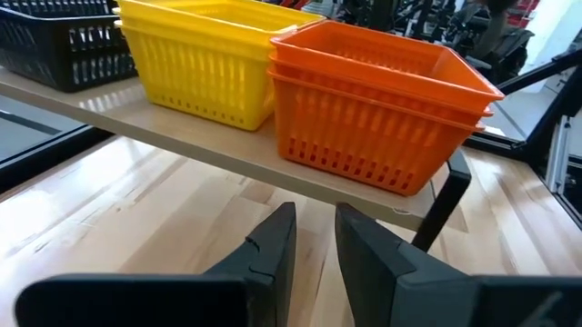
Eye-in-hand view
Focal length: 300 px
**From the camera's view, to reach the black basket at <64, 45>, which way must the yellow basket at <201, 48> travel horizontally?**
Left

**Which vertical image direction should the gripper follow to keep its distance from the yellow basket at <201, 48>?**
Down

